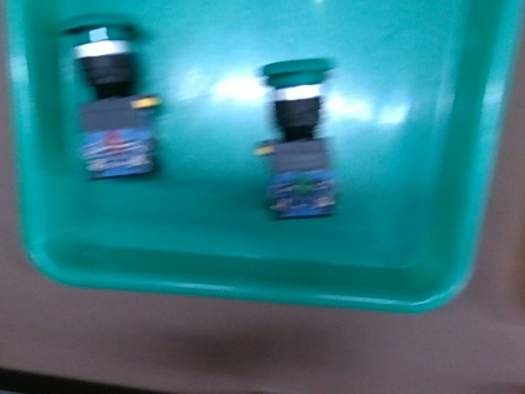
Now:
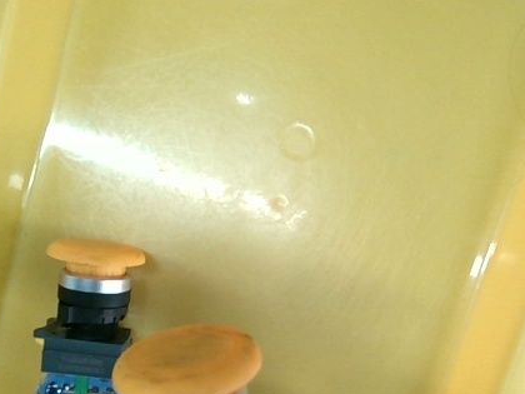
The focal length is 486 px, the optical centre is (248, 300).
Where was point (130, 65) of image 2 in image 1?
out of view
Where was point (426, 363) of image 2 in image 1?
out of view
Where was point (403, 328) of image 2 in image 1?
out of view
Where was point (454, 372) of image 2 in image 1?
out of view
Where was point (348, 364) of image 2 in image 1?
out of view
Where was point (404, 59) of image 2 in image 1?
out of view
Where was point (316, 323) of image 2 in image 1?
out of view
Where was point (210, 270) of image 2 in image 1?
out of view
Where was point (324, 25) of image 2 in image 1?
out of view
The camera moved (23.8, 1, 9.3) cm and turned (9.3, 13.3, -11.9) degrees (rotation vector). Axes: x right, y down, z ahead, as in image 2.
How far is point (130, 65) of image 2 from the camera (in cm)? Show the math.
In image 1: out of view, so can't triangulate
Depth ≈ 20.6 cm
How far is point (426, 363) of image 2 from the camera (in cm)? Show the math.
In image 1: out of view, so can't triangulate
Depth ≈ 24.3 cm
